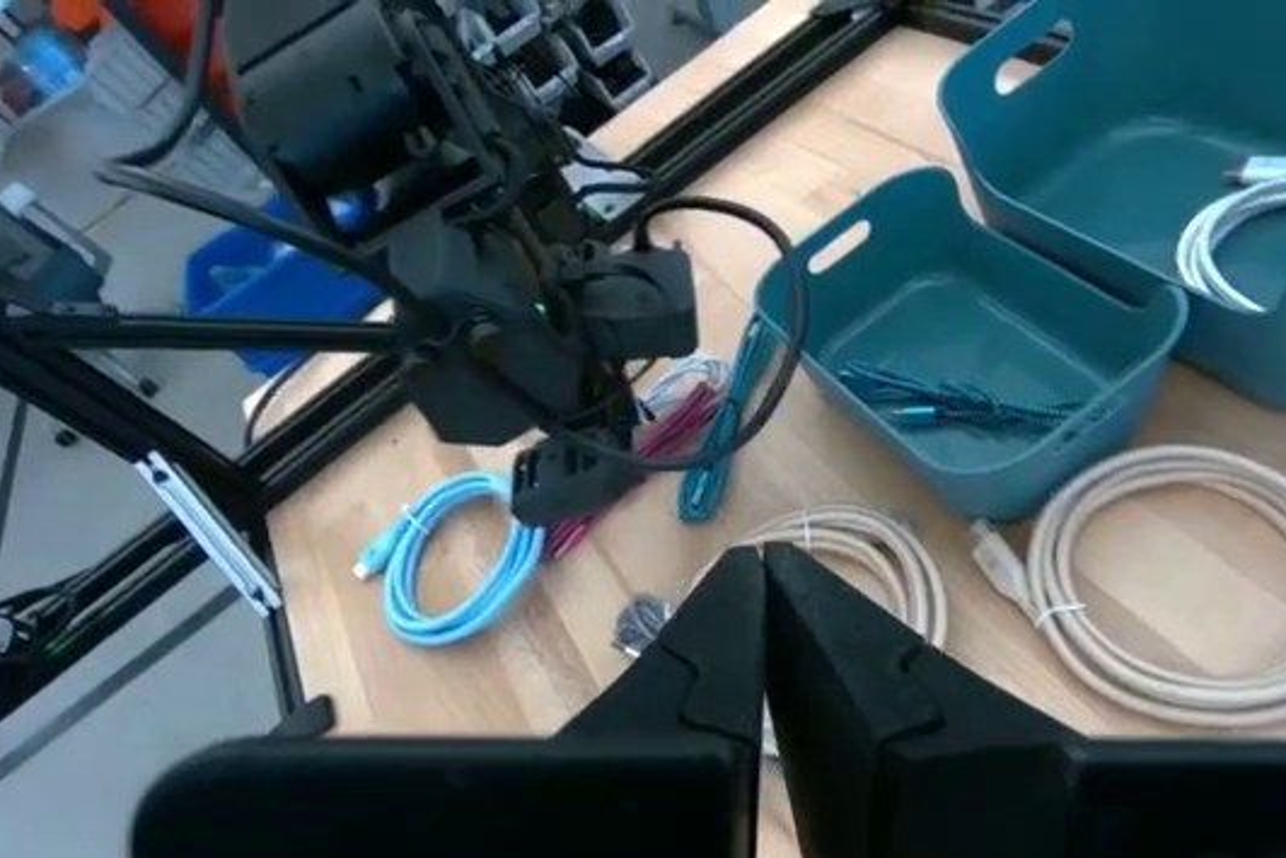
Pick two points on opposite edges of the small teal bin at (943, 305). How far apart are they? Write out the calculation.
Physical span ≈ 20.7 cm
Edges: (813, 272), (1130, 433)
Apparent span = √((1130 - 813)² + (433 - 272)²) = 356 px
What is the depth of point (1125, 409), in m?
0.37
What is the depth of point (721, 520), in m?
0.48
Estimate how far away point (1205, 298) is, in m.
0.36
